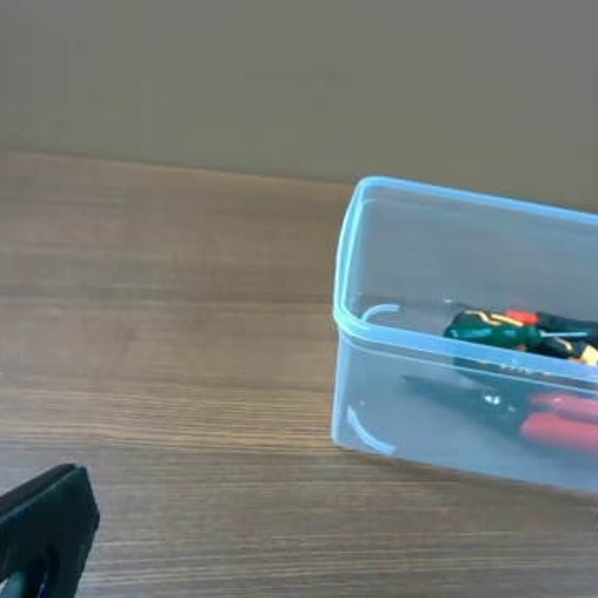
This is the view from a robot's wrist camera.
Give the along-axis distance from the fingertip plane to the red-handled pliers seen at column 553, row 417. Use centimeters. 15 cm
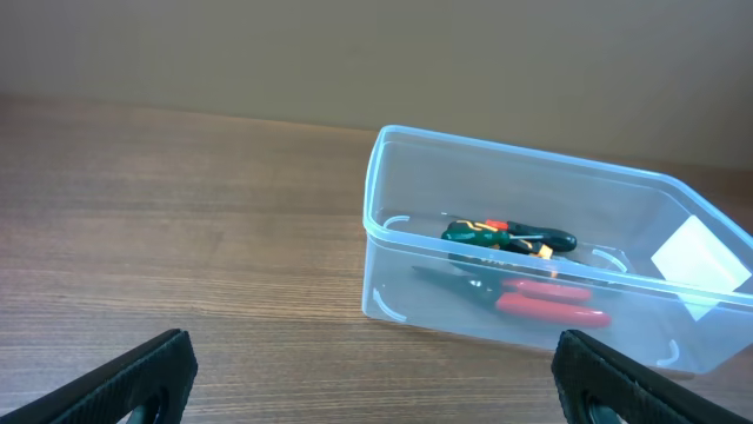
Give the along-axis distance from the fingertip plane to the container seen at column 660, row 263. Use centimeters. 25 cm
